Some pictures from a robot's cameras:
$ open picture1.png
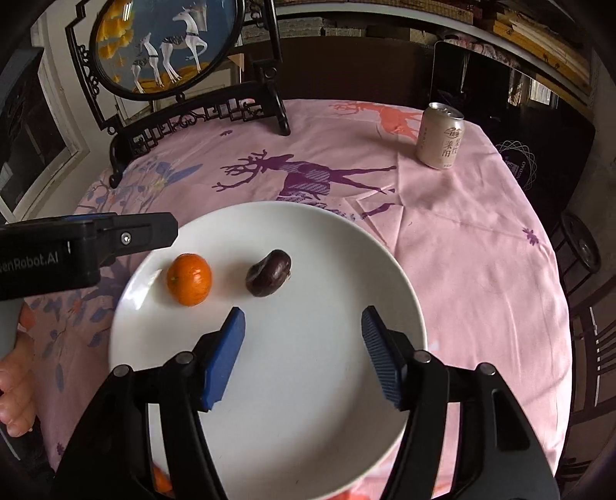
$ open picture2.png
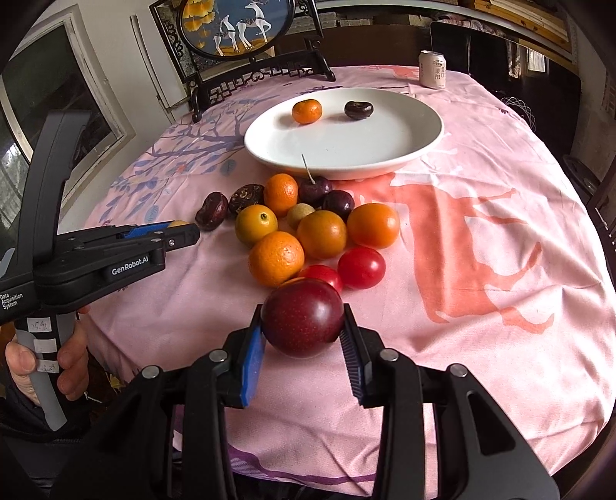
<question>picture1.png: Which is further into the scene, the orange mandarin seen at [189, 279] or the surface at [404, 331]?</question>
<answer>The orange mandarin seen at [189, 279], it's more distant.</answer>
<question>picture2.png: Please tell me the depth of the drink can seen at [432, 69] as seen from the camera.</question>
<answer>Roughly 34.2 cm from the viewpoint.</answer>
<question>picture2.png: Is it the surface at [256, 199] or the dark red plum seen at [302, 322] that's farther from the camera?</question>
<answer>That would be the surface at [256, 199].</answer>
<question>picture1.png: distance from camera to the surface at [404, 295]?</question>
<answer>Roughly 15.8 cm.</answer>
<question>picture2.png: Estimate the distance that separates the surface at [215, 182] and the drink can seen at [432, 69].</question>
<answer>My estimate is 50.0 cm.</answer>
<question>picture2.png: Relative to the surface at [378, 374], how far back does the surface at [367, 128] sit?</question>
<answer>21.2 cm, approximately.</answer>
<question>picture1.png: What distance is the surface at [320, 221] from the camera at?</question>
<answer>Roughly 20.9 cm.</answer>
